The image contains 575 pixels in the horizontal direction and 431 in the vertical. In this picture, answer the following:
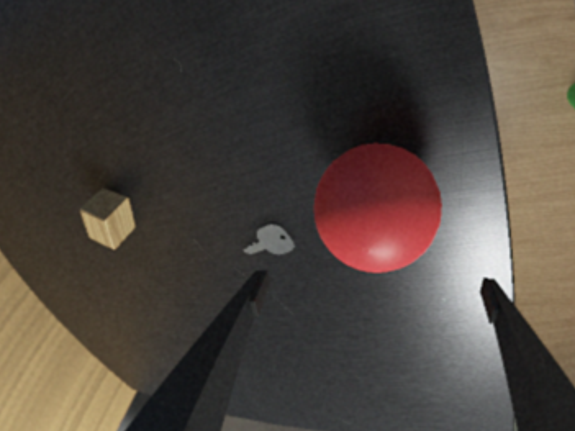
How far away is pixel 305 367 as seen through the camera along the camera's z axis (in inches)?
13.16

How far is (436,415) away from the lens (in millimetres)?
323

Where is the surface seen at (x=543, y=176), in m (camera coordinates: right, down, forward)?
(0.850, -0.146, 0.991)

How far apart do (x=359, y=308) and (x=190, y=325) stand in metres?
0.198

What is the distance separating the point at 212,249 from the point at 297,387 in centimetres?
20.6

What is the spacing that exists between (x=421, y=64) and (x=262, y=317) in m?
0.234

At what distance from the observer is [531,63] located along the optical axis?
811 millimetres

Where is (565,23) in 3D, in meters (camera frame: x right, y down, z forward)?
(0.740, -0.571, 0.695)

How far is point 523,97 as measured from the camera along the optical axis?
881 mm

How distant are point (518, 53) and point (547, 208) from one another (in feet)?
1.929

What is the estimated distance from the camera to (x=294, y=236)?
22.7 cm

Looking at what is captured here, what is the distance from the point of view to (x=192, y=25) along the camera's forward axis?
0.165 m

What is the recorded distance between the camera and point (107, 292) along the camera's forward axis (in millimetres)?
401

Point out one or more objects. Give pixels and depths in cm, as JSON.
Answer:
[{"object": "cube", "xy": [108, 218], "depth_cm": 25.0}, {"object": "ball", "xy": [377, 207], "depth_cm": 12.8}, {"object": "key", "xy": [272, 240], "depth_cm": 23.1}]

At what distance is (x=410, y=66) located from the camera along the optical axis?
0.140 m
